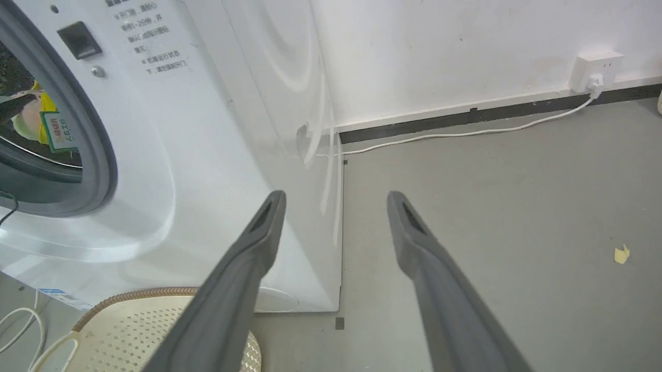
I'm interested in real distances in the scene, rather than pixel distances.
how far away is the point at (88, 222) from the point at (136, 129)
21 cm.
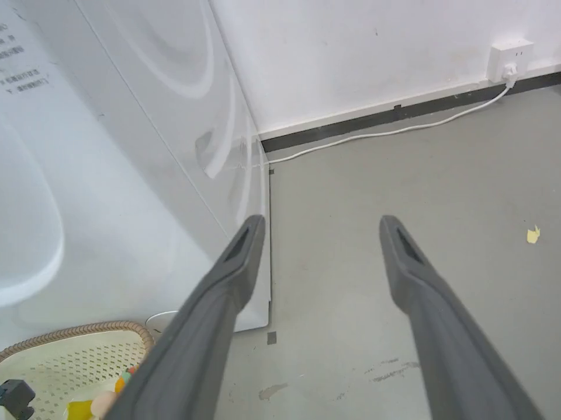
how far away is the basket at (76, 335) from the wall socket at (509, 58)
106 cm.
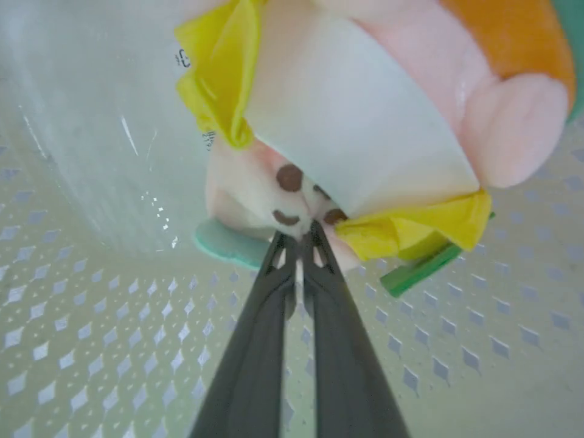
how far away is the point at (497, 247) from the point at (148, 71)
19 cm.
